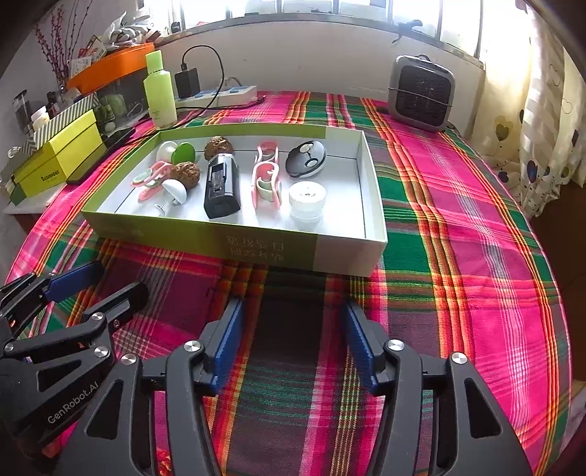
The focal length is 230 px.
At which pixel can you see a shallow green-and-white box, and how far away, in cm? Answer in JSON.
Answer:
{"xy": [234, 245], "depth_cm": 13.0}

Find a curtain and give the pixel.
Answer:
(541, 121)

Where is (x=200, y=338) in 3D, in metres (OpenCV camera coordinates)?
(-0.036, 0.037, 0.081)

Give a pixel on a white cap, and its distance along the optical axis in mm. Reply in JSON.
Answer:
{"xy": [306, 199], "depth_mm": 154}

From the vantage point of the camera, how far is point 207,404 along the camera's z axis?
0.091m

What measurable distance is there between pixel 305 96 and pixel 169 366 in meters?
0.507

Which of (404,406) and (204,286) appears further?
(204,286)

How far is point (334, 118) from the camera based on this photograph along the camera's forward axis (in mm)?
314

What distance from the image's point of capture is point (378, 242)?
10.9 centimetres

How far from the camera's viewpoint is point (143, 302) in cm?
12.4

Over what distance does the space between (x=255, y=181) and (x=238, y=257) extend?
0.068 metres

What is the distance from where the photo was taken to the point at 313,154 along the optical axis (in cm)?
18.9

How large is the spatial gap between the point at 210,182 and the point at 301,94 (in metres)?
0.388

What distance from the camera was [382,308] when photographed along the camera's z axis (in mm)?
125

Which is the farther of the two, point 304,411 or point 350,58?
point 350,58

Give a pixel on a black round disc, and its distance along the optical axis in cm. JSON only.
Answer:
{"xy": [306, 159], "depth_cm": 19.1}

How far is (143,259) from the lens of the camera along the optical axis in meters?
0.148

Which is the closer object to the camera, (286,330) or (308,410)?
(308,410)

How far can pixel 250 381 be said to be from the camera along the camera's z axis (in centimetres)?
10.1

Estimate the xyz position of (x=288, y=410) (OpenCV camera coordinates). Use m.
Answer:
(-0.001, 0.082, 0.091)

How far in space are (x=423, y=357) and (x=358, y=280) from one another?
7.3 centimetres
